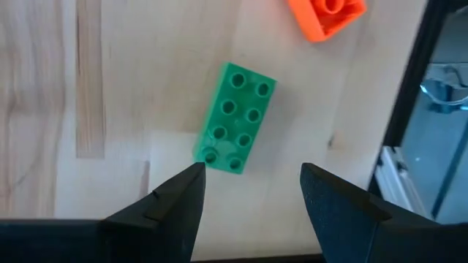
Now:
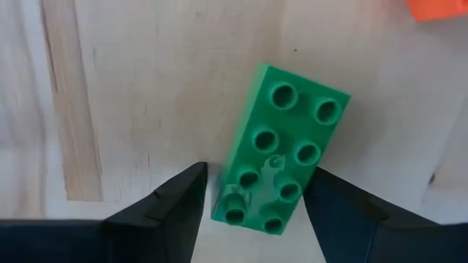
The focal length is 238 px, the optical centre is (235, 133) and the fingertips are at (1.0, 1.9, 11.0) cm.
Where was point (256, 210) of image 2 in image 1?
[224, 154]
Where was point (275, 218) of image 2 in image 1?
[236, 159]
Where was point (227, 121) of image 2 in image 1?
[201, 94]
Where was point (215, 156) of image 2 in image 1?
[194, 115]
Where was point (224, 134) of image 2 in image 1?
[200, 100]
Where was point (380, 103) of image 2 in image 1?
[295, 90]
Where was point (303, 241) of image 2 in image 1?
[257, 179]
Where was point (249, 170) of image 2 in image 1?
[219, 127]
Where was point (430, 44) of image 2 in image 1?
[317, 55]
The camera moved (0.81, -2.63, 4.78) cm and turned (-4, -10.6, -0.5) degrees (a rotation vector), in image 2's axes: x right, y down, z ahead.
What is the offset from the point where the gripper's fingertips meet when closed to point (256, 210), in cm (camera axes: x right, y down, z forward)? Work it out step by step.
Match in image 1: (224, 154)
Lens distortion: small
With the camera's turn undone = (224, 154) rotated by (4, 10.6, 0.5) degrees = (268, 137)
Shift in y = 137 - 210 = -73 px
Pixels from centre = 137 - 133 = 4 px
Depth = (focal length * move down - pixels from centre * move ahead) / shift = (238 * (-2.63) - 4 * 4.78) / (-73) = (-625.94 - 19.12) / (-73) = -645.06 / (-73) = 8.8 cm
Right of the camera = (x - centre x) * depth / focal length = (256 - 235) * 8.8 / 238 = 0.8 cm
Down from the camera = (y - centre y) * depth / focal length = (210 - 133) * 8.8 / 238 = 2.8 cm
From the fingertips = (right, down, depth) - fingertips = (0.8, 2.8, 8.8) - (1.0, 1.9, 11.0) = (-0.2, 0.9, -2.2) cm
Would the fingertips close on that exact spot? yes
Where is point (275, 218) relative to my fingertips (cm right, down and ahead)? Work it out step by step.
Match in image 1: (236, 159)
Lens distortion: small
With the camera's turn undone = (236, 159) rotated by (4, 10.6, 0.5) degrees = (280, 143)
Shift in y = 143 - 218 = -75 px
Pixels from centre = 143 - 133 = 10 px
Depth = (focal length * move down - pixels from centre * move ahead) / shift = (238 * (-2.63) - 10 * 4.78) / (-75) = (-625.94 - 47.8) / (-75) = -673.74 / (-75) = 9.0 cm
Right of the camera = (x - centre x) * depth / focal length = (275 - 235) * 9.0 / 238 = 1.5 cm
Down from the camera = (y - centre y) * depth / focal length = (218 - 133) * 9.0 / 238 = 3.2 cm
From the fingertips = (right, down, depth) - fingertips = (1.5, 3.2, 9.0) - (1.0, 1.9, 11.0) = (0.5, 1.3, -2.0) cm
Would the fingertips close on that exact spot? yes
